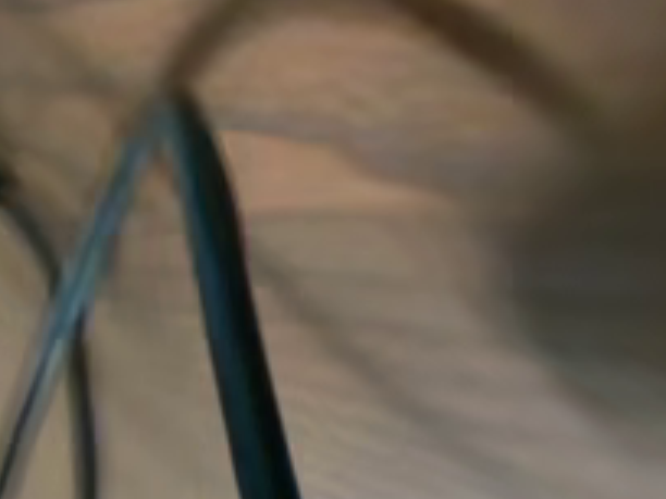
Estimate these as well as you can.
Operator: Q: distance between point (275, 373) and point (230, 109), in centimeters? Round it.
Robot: Approximately 4 centimeters.
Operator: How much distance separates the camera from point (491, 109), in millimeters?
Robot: Around 90 millimeters.
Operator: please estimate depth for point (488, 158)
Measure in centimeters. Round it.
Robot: It's 9 centimeters away.
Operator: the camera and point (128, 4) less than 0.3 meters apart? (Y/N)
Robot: Y.
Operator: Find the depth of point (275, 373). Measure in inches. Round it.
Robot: Roughly 6 inches.
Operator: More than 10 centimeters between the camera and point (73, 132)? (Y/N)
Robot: Y.
